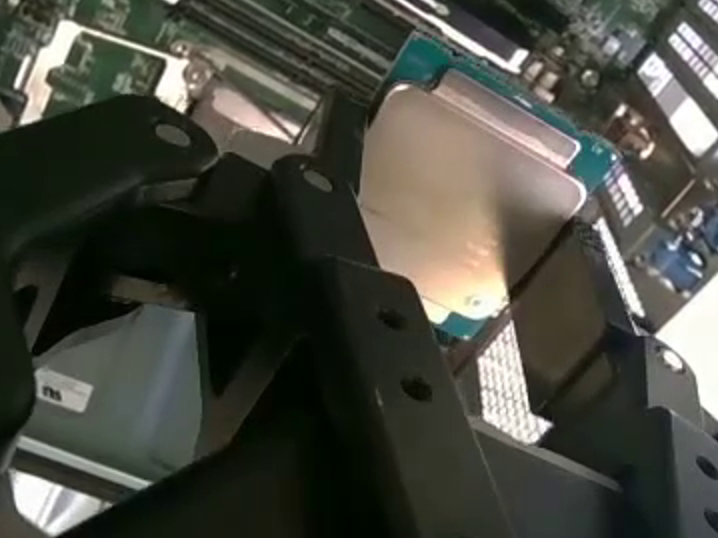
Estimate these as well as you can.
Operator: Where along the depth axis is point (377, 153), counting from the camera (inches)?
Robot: 5.4
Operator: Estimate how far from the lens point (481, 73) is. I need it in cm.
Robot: 13.4
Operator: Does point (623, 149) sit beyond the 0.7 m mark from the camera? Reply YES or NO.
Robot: NO
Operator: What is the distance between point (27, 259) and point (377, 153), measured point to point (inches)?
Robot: 2.7
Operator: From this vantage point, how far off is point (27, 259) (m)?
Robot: 0.082
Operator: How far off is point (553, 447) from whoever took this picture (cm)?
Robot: 11.7
